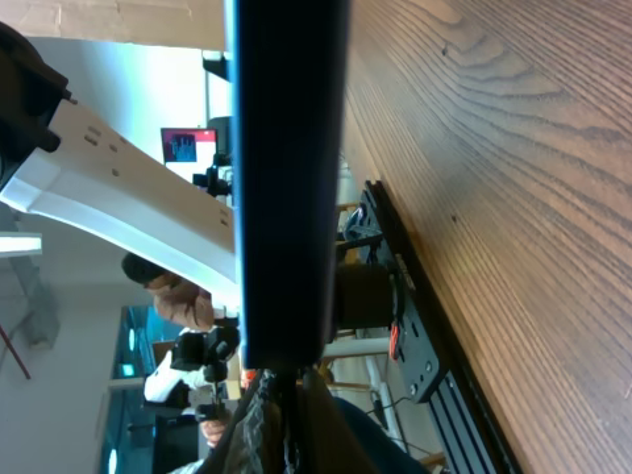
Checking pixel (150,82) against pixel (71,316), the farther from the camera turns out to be pixel (71,316).
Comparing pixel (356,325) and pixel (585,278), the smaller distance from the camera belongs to pixel (585,278).
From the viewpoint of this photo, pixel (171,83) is 3.760 m away.
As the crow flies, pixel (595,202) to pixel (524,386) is 0.131 m.
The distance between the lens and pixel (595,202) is 0.234 m.
